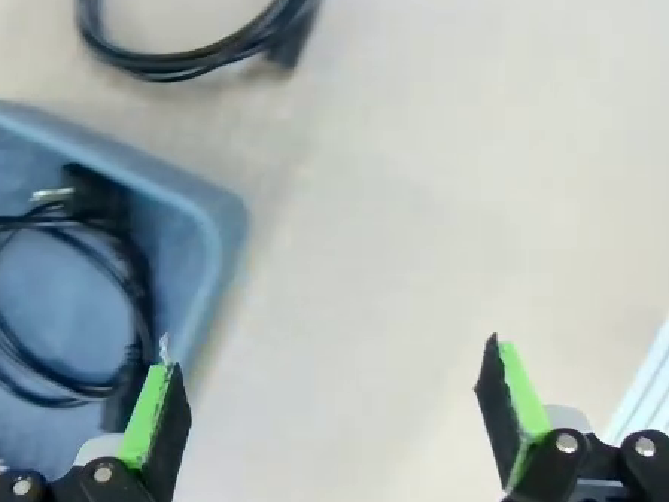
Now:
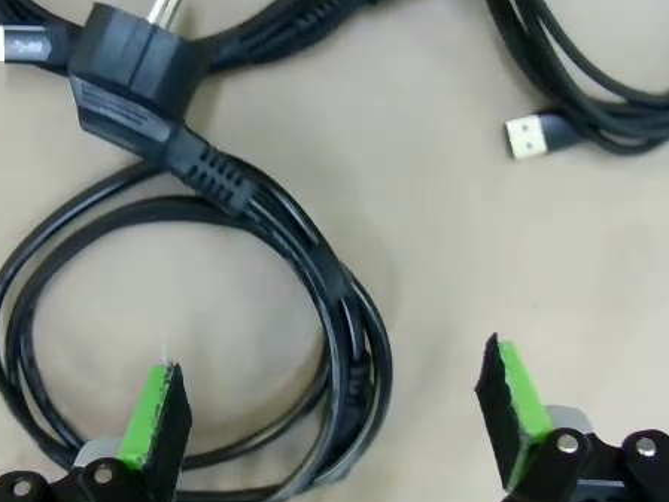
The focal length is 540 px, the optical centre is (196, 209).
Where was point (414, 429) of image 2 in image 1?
[340, 68]
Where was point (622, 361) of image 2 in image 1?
[495, 60]
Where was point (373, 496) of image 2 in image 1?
[304, 131]
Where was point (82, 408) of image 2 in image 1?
[117, 29]
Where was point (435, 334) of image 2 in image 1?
out of view
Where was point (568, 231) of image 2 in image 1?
out of view
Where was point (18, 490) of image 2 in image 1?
on the gripper
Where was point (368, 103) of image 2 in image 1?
out of view
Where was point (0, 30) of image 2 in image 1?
out of view
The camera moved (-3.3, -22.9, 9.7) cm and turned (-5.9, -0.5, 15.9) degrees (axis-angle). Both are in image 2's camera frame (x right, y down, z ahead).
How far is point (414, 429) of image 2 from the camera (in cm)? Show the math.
Same point in image 1: (340, 68)
Lens distortion: too large to triangulate
Depth ≈ 20.1 cm
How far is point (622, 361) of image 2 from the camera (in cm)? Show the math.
Same point in image 1: (495, 60)
Lens distortion: too large to triangulate
Depth ≈ 17.1 cm
